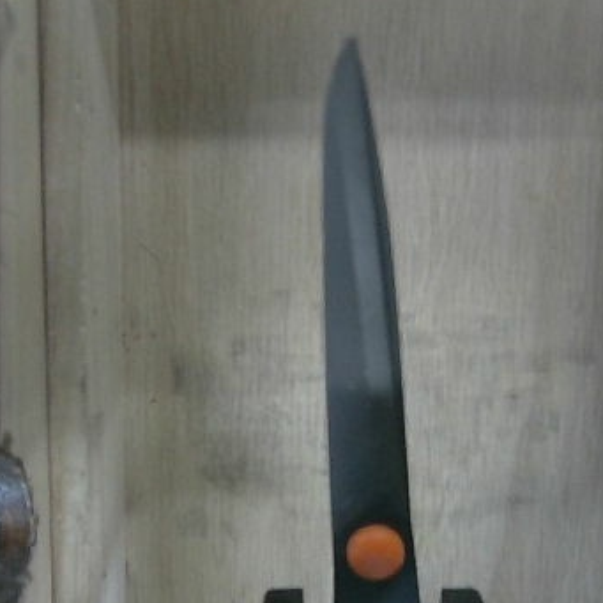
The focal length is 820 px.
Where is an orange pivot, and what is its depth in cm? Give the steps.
Position in the image: (375, 550)
Opposite edges: (347, 552), (405, 552)
Size in pixels = 405 - 347 = 58 px
Real size ≈ 1.0 cm
Depth = focal length · real size / size in pixels = 820 · 1.0 / 58 = 14.1 cm
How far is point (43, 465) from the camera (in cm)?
19.1
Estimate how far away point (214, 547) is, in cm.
23.6
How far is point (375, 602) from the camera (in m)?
0.145
